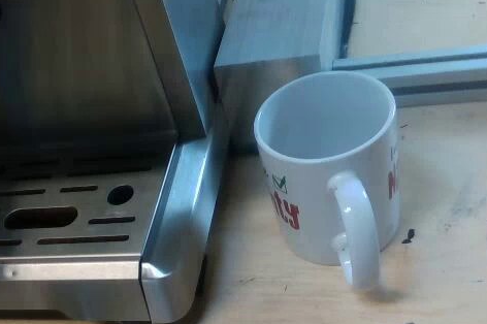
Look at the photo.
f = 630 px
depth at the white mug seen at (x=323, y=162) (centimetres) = 34.3
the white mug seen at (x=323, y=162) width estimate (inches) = 3.0
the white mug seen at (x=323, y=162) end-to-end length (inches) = 4.7
